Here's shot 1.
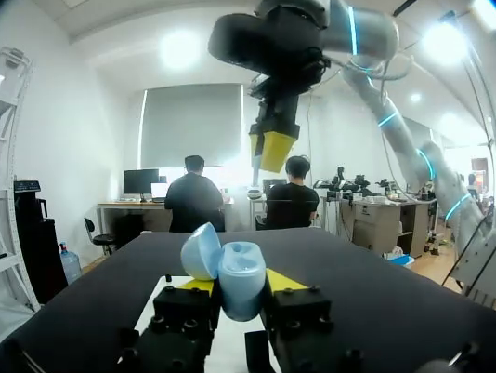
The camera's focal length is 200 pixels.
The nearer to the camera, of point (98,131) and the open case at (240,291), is the open case at (240,291).
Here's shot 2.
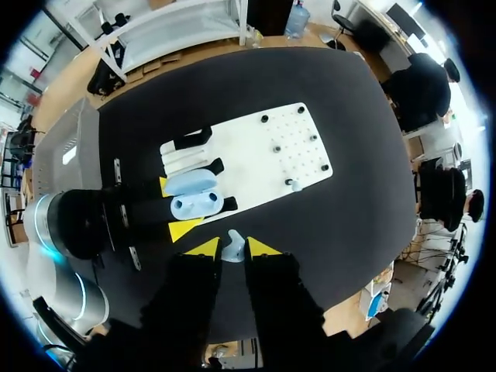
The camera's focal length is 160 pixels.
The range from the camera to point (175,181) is 0.14 m.
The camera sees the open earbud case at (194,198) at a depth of 0.15 m.
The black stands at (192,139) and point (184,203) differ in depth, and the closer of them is point (184,203).
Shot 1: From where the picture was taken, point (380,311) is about 0.18 m away.
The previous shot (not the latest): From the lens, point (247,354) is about 0.12 m away.
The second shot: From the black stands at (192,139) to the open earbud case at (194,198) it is 0.14 m.
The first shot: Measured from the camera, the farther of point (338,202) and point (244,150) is point (244,150).
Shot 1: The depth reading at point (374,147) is 2.82 m.
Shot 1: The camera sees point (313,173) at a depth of 2.79 m.
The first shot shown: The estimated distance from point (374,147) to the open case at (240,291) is 3.56 m.
